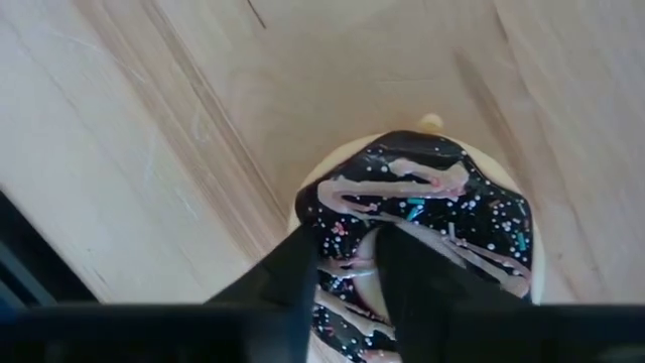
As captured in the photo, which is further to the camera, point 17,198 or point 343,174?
point 17,198

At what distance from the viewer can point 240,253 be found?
0.410 feet

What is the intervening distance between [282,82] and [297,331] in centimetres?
7.6

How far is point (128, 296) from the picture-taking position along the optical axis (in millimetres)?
132

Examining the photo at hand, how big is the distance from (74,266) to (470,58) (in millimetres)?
164

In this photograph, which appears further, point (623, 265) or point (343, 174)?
point (623, 265)

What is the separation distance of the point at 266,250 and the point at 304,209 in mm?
39

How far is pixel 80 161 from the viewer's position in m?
0.115

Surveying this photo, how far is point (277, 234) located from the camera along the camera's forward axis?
0.401 ft

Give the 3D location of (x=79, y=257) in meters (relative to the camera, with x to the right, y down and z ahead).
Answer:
(-0.094, 0.029, 0.127)

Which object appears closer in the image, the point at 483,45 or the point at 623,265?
the point at 483,45

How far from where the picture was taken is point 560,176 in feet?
0.377

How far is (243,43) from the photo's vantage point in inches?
4.05

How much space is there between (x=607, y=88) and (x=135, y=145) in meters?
0.159

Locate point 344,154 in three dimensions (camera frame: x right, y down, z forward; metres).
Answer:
(0.007, -0.008, 0.100)

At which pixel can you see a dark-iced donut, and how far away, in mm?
(455, 211), 89 mm

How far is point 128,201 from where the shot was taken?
0.392ft

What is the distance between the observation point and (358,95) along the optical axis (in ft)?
0.351
